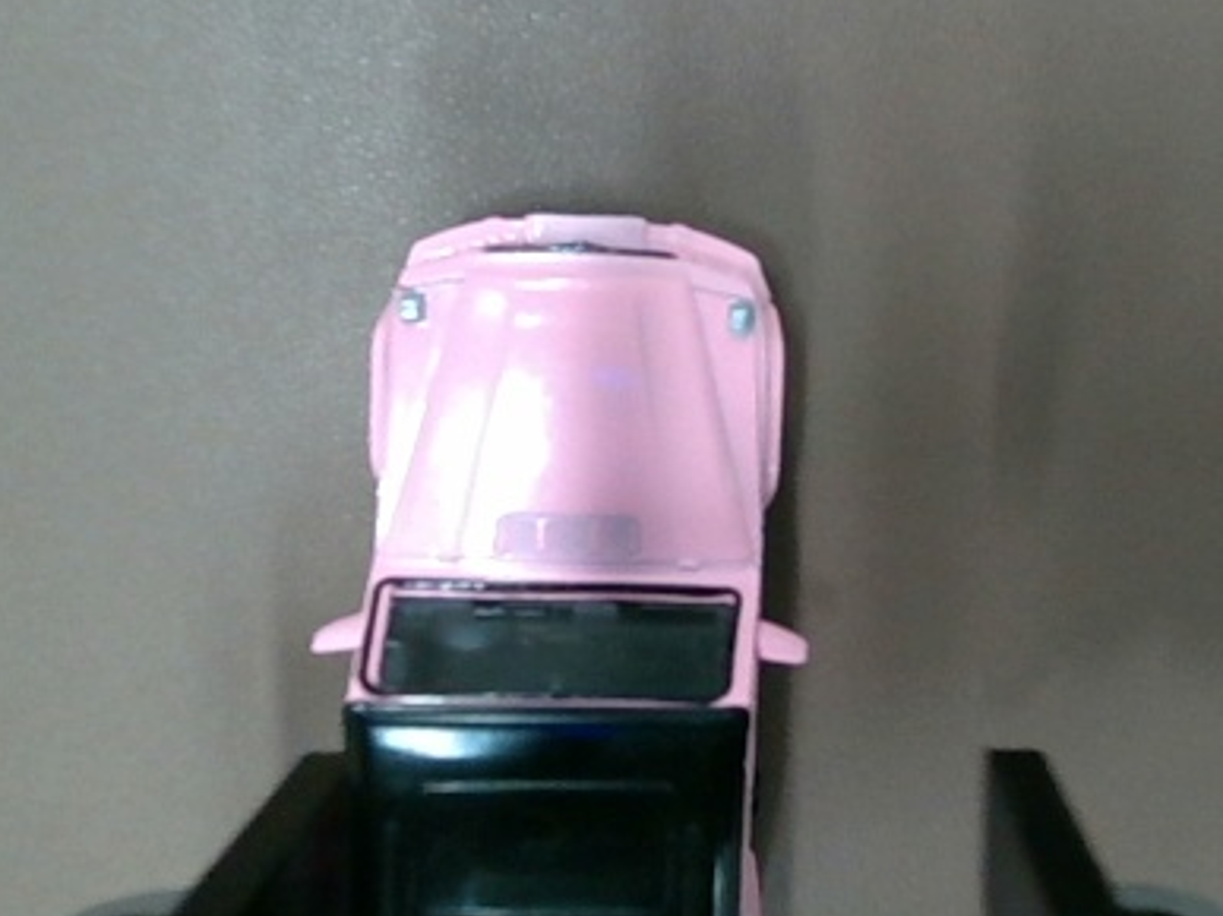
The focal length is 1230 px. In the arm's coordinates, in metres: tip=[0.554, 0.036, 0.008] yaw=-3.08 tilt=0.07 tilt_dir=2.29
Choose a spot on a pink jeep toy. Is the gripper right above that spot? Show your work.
Pink jeep toy: pixel (557, 639)
Going straight down, the gripper lands at: (675, 792)
Error right in the picture ~ -0.011 m
Error up in the picture ~ 0.033 m
Picture right, in the arm's axes = (cos(yaw), sin(yaw)) = (cos(-3.08), sin(-3.08)) = (-0.998, -0.062)
Picture up, in the arm's axes = (-sin(yaw), cos(yaw)) = (0.062, -0.998)
Move = error right * picture right + error up * picture up = -0.011 * (-0.998, -0.062) + 0.033 * (0.062, -0.998) = (0.013, -0.032) m
New position = tip + move = (0.554, 0.036) + (0.013, -0.032) = (0.567, 0.004) m
Length of the move = sqrt(0.013**2 + (-0.032)**2) = 0.035 m
Lined up (within 0.02 m)? 0.035 >= 0.02, so no
